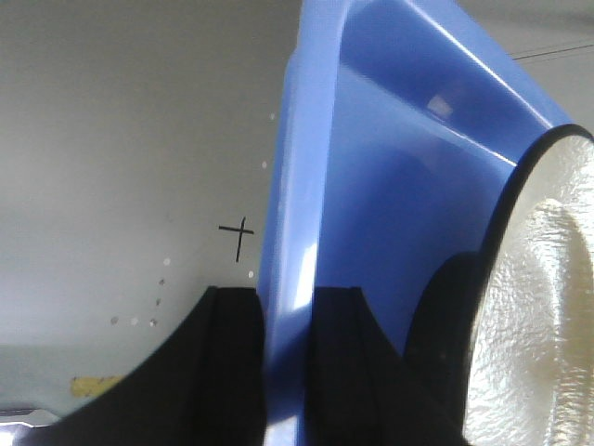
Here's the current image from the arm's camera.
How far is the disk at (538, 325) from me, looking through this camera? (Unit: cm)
23.2 centimeters
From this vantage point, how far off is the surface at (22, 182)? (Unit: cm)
99.1 centimeters
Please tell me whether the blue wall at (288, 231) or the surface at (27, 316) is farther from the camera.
The surface at (27, 316)
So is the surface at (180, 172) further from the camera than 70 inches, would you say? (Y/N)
N
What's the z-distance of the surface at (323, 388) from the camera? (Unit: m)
0.071 meters
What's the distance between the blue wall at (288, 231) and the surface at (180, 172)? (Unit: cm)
118.0 centimeters
